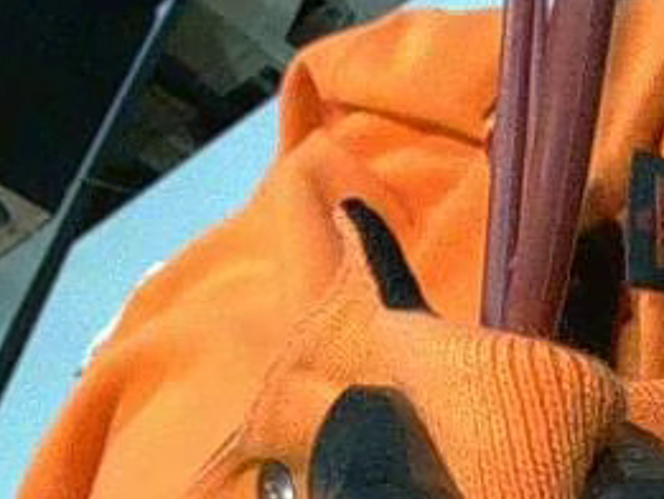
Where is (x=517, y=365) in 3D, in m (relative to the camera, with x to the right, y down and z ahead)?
(0.014, 0.009, 0.076)

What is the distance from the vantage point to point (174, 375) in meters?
0.33

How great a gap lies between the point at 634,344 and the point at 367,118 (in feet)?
0.54

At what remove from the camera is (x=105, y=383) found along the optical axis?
0.35 meters

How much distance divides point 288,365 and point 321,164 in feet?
0.65

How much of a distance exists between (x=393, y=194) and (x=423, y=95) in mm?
31

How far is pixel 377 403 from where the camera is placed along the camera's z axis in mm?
84

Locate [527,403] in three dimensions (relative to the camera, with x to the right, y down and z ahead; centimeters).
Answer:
(1.4, 1.1, 7.5)

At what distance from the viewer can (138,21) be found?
1.11 m

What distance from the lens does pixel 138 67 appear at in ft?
3.58

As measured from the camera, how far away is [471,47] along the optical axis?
312 mm

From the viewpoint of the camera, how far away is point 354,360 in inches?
4.32

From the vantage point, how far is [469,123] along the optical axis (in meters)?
0.30

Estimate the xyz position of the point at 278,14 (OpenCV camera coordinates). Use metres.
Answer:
(-0.057, -0.253, 1.166)

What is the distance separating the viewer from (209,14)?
1.14 metres

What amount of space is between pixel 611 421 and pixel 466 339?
0.042ft
